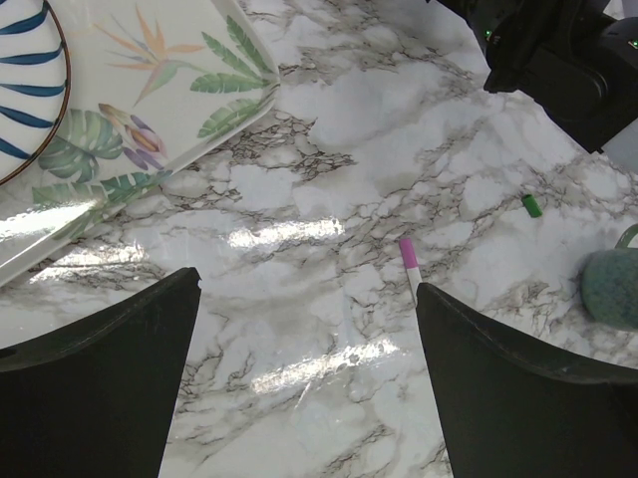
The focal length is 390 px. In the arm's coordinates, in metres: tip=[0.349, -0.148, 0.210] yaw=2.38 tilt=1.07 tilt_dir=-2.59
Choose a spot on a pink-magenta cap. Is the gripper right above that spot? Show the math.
Pink-magenta cap: at (406, 246)
Spot straight below the gripper: (215, 296)
Offset right in the image: about 0.187 m
Offset up in the image: about 0.050 m
Image right, in the arm's axes = (cos(yaw), sin(yaw)) = (cos(2.38), sin(2.38)) = (-0.724, 0.690)
Image up, in the arm's axes = (-sin(yaw), cos(yaw)) = (-0.690, -0.724)
Move = offset right * image right + offset up * image up = 0.187 * (-0.724, 0.690) + 0.050 * (-0.690, -0.724) = (-0.170, 0.093) m
Target = tip + move = (0.349, -0.148) + (-0.170, 0.093) = (0.179, -0.055) m
Distance to move = sqrt((-0.170)^2 + 0.093^2) = 0.194 m
Lined up (within 0.02 m)? 0.194 >= 0.02, so no
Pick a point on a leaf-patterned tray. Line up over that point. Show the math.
Leaf-patterned tray: at (173, 75)
Spot straight below the gripper: (215, 296)
Offset right in the image: about -0.042 m
Offset up in the image: about 0.180 m
Image right, in the arm's axes = (cos(yaw), sin(yaw)) = (cos(2.38), sin(2.38)) = (-0.724, 0.690)
Image up, in the arm's axes = (-sin(yaw), cos(yaw)) = (-0.690, -0.724)
Move = offset right * image right + offset up * image up = -0.042 * (-0.724, 0.690) + 0.180 * (-0.690, -0.724) = (-0.094, -0.159) m
Target = tip + move = (0.349, -0.148) + (-0.094, -0.159) = (0.255, -0.307) m
Distance to move = sqrt((-0.094)^2 + (-0.159)^2) = 0.185 m
Lined up before the move (within 0.02 m)? 0.185 >= 0.02, so no
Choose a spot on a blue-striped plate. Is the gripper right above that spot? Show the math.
Blue-striped plate: at (34, 55)
Spot straight below the gripper: (215, 296)
Offset right in the image: about -0.132 m
Offset up in the image: about 0.164 m
Image right, in the arm's axes = (cos(yaw), sin(yaw)) = (cos(2.38), sin(2.38)) = (-0.724, 0.690)
Image up, in the arm's axes = (-sin(yaw), cos(yaw)) = (-0.690, -0.724)
Move = offset right * image right + offset up * image up = -0.132 * (-0.724, 0.690) + 0.164 * (-0.690, -0.724) = (-0.018, -0.210) m
Target = tip + move = (0.349, -0.148) + (-0.018, -0.210) = (0.331, -0.358) m
Distance to move = sqrt((-0.018)^2 + (-0.210)^2) = 0.211 m
Lined up (within 0.02 m)? 0.211 >= 0.02, so no
